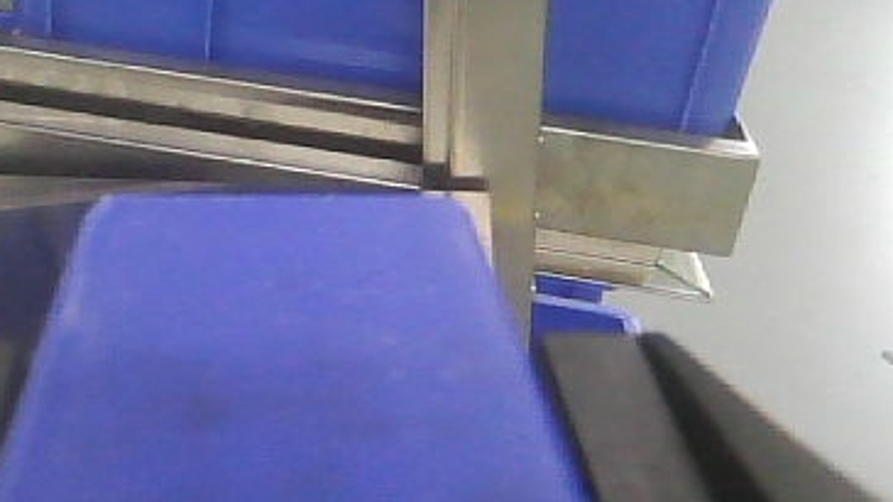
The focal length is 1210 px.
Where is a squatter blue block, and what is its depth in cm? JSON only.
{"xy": [287, 490], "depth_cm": 8.4}
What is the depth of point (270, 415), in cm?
9.1
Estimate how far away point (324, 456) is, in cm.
8.7
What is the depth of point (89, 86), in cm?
70.9
